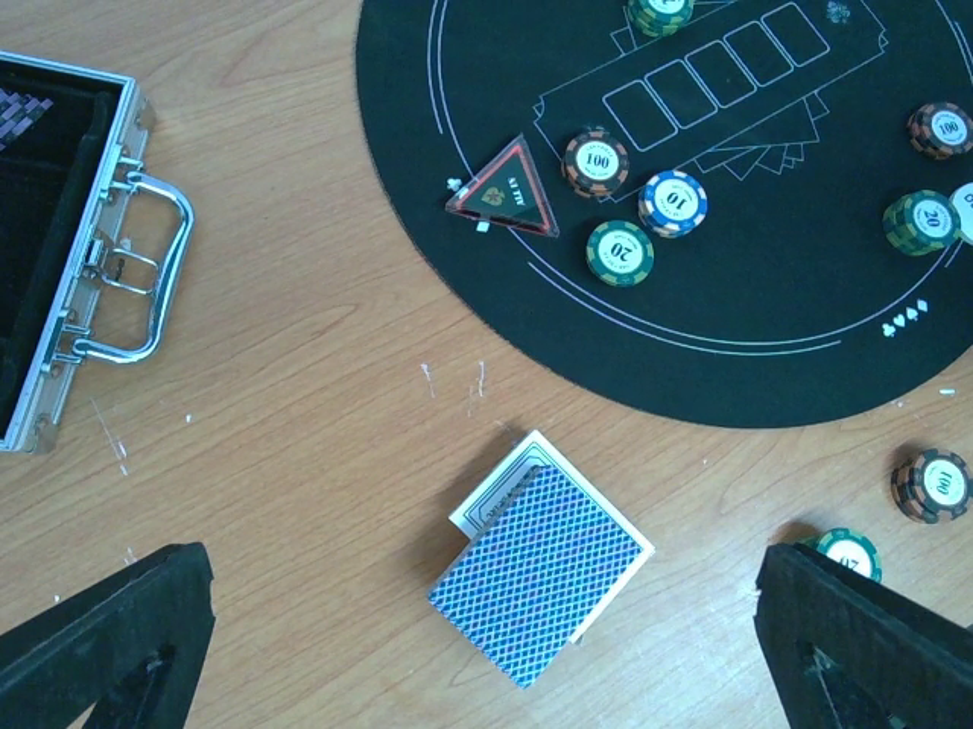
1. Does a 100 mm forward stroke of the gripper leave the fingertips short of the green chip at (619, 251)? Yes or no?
Yes.
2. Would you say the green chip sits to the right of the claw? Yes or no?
Yes.
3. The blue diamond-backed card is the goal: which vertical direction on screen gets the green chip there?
Down.
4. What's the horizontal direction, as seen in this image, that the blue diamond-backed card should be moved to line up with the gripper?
Left.
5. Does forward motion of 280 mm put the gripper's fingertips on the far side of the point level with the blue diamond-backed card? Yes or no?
Yes.
